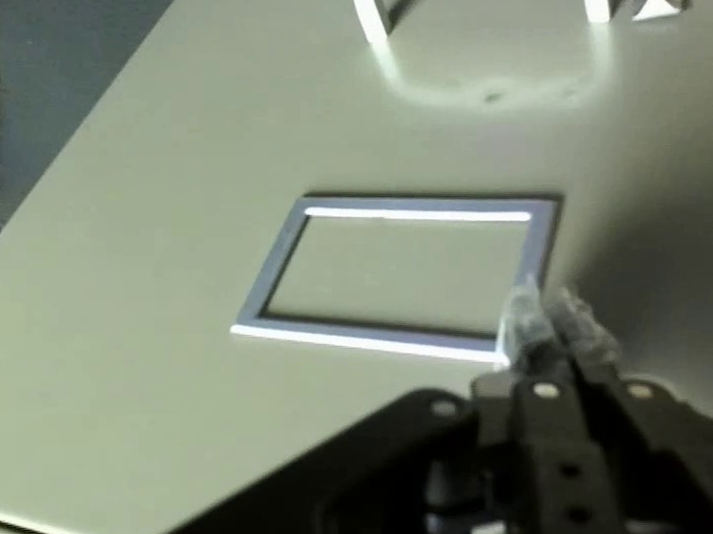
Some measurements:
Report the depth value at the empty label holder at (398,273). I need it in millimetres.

~213mm.

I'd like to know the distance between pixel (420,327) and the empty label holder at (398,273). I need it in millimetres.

~22mm.

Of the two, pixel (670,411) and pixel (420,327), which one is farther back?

Pixel (420,327).

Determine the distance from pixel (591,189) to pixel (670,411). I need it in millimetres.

~103mm.

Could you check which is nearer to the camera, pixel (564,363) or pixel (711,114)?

Pixel (564,363).

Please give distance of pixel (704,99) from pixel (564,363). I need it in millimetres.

~115mm.

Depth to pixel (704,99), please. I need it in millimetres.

~213mm.

